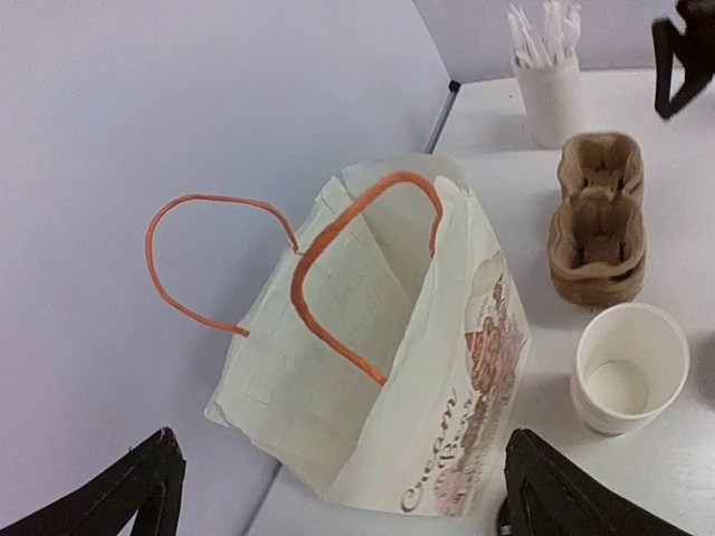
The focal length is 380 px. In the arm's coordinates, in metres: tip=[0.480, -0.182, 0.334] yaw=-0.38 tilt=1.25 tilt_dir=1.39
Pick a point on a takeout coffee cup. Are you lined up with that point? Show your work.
Takeout coffee cup: pixel (631, 354)
Where the gripper would land if it went straight down: (517, 508)
Offset right in the picture: about 0.141 m
Offset up in the picture: about 0.097 m
Picture right, in the arm's axes = (cos(yaw), sin(yaw)) = (cos(-0.38), sin(-0.38)) = (0.929, -0.371)
Picture up, in the arm's axes = (-sin(yaw), cos(yaw)) = (0.371, 0.929)
Move = offset right * picture right + offset up * picture up = 0.141 * (0.929, -0.371) + 0.097 * (0.371, 0.929) = (0.167, 0.038) m
Goal = tip + move = (0.480, -0.182) + (0.167, 0.038) = (0.647, -0.144) m
Length of the move = sqrt(0.167^2 + 0.038^2) = 0.171 m
Lined up (within 0.02 m)? 0.171 >= 0.02, so no
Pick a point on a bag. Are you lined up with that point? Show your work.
Bag: pixel (403, 290)
Where the gripper would land if it went straight down: (517, 508)
Offset right in the picture: about -0.051 m
Offset up in the picture: about 0.213 m
Picture right, in the arm's axes = (cos(yaw), sin(yaw)) = (cos(-0.38), sin(-0.38)) = (0.929, -0.371)
Picture up, in the arm's axes = (-sin(yaw), cos(yaw)) = (0.371, 0.929)
Move = offset right * picture right + offset up * picture up = -0.051 * (0.929, -0.371) + 0.213 * (0.371, 0.929) = (0.032, 0.217) m
Goal = tip + move = (0.480, -0.182) + (0.032, 0.217) = (0.512, 0.035) m
Length of the move = sqrt(0.032^2 + 0.217^2) = 0.219 m
Lined up (within 0.02 m)? 0.219 >= 0.02, so no
